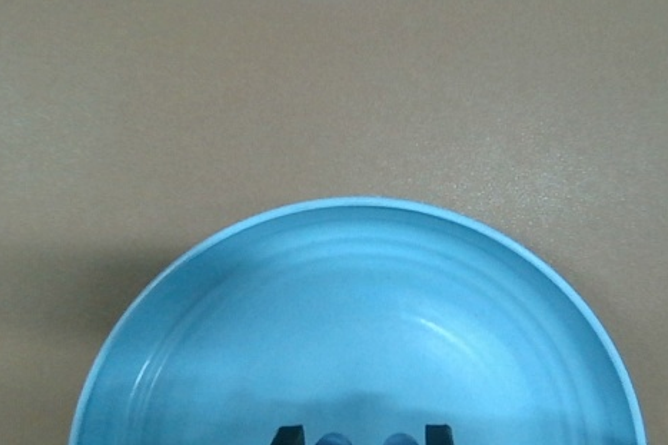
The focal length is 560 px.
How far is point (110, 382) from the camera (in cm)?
18.7
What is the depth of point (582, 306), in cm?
18.6
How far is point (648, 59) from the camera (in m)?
0.210
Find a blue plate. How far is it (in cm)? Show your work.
Location: (366, 321)
Endpoints: (96, 362), (624, 368)
Size in the image = √((624 - 96)² + (368 - 362)²) = 528 px
Real size ≈ 17.7 cm
Distance from the camera = focal length · real size / size in the image = 560 · 17.7 / 528 = 18.8 cm
